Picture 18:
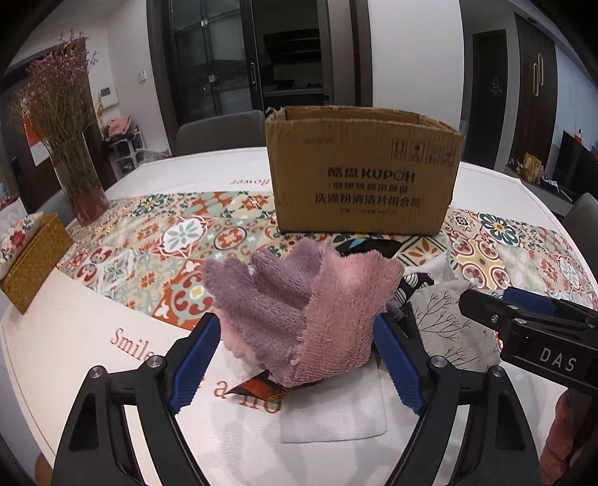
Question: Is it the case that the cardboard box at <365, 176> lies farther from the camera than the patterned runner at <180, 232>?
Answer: no

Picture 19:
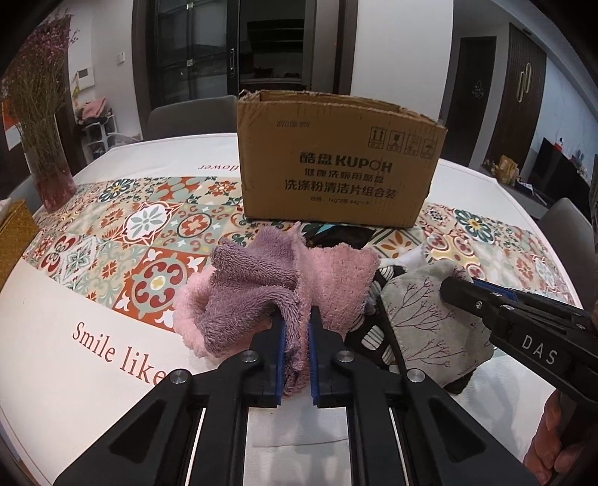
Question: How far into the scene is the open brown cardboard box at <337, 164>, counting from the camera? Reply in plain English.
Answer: Measured from the camera, the open brown cardboard box at <337, 164> is 0.233 meters away.

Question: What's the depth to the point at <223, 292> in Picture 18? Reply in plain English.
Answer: The scene depth at the point at <223, 292> in Picture 18 is 0.143 meters.

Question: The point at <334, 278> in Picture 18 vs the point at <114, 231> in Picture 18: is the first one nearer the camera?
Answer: yes

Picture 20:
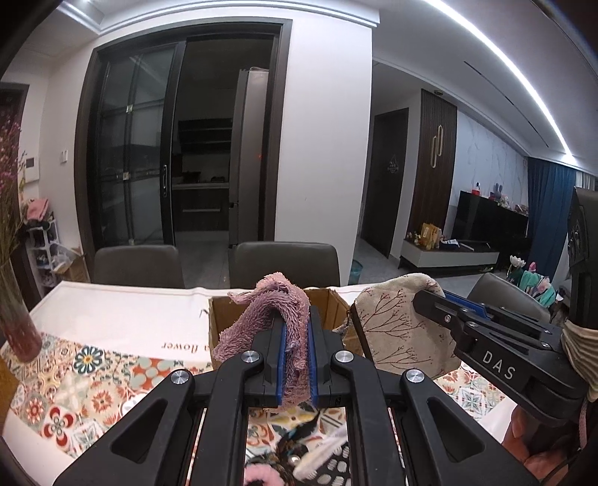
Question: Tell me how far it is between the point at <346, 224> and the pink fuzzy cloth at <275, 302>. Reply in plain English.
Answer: The Euclidean distance from the point at <346, 224> to the pink fuzzy cloth at <275, 302> measures 1.530 meters.

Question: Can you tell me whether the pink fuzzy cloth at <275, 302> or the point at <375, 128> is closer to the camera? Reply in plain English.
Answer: In the depth comparison of the pink fuzzy cloth at <275, 302> and the point at <375, 128>, the closer one is the pink fuzzy cloth at <275, 302>.

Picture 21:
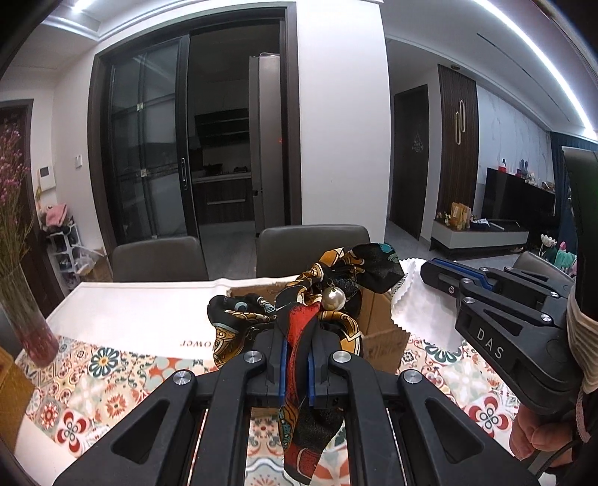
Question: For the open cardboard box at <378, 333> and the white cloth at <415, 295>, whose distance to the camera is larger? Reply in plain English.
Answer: Of the open cardboard box at <378, 333> and the white cloth at <415, 295>, the one farther from the camera is the open cardboard box.

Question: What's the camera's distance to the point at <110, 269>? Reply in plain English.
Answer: Along the camera's viewing axis, the point at <110, 269> is 1.407 meters out.

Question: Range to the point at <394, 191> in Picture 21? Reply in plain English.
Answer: The distance between the lens and the point at <394, 191> in Picture 21 is 3.378 meters.

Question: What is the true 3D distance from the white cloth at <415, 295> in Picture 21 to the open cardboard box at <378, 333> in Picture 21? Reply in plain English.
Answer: The estimated distance from the open cardboard box at <378, 333> in Picture 21 to the white cloth at <415, 295> in Picture 21 is 0.106 meters.

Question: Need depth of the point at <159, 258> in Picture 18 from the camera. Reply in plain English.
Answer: The point at <159, 258> in Picture 18 lies at roughly 0.304 meters from the camera.

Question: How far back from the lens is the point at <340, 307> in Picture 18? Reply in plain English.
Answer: The distance from the camera to the point at <340, 307> in Picture 18 is 0.139 meters.

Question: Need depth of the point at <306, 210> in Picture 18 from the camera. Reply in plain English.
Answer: In camera coordinates, the point at <306, 210> in Picture 18 has a depth of 0.286 meters.

